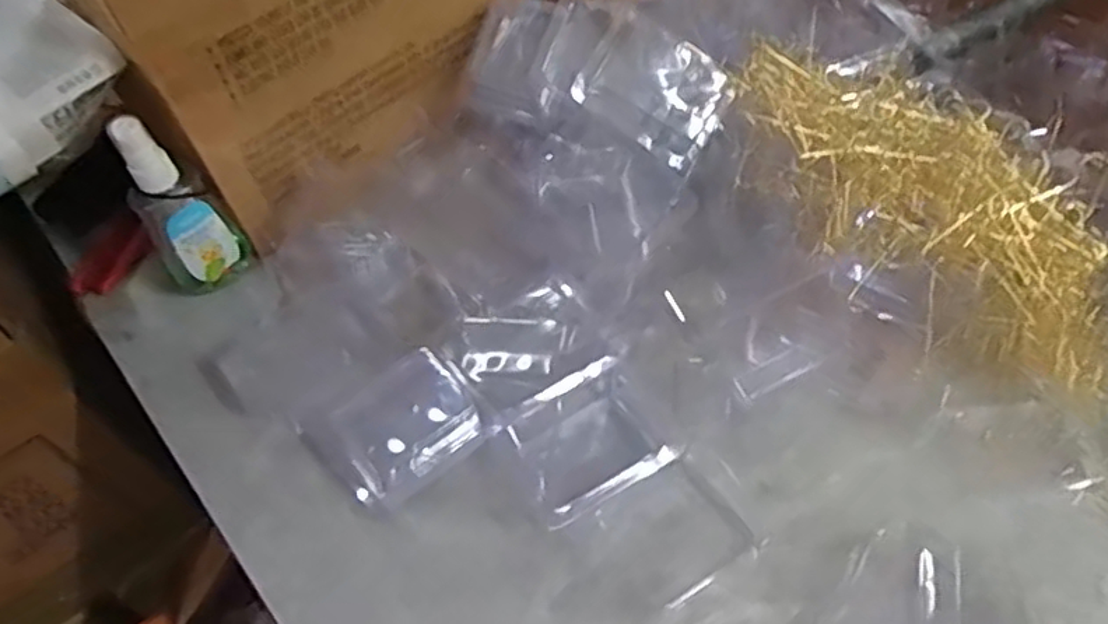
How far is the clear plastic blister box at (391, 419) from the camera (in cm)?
45.6
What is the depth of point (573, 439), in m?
0.444
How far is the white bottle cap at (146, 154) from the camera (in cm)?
46.1
